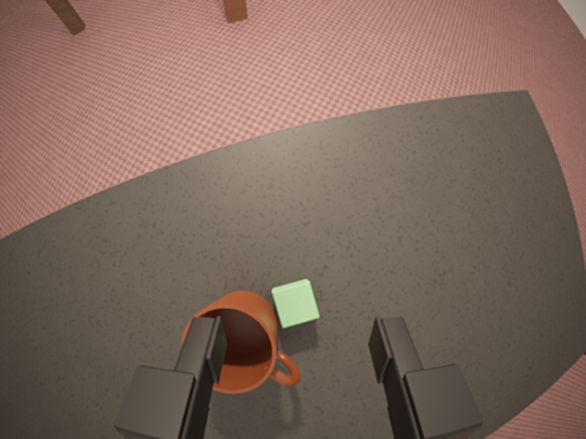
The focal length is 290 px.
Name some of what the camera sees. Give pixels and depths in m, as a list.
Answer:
- mug (248, 343): 0.312 m
- cube (295, 303): 0.286 m

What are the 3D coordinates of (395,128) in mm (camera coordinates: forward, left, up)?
(363, -139, 124)

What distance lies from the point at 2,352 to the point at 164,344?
1.215ft

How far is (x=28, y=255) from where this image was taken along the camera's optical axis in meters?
0.313

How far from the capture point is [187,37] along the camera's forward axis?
1406mm

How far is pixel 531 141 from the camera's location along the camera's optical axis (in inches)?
14.85

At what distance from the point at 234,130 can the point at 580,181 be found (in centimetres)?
252.0

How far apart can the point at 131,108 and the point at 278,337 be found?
1530 mm

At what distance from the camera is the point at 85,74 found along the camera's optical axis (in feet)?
4.445

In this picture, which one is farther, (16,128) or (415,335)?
(16,128)

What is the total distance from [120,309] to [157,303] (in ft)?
0.191

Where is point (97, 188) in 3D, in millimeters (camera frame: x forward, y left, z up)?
(1257, 1021, 160)

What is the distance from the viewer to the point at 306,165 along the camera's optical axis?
34.9cm

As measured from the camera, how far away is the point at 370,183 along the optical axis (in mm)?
349

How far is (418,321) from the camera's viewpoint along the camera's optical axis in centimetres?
32.7

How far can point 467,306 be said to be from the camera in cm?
33.2

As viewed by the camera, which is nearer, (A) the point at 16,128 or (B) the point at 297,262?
(B) the point at 297,262
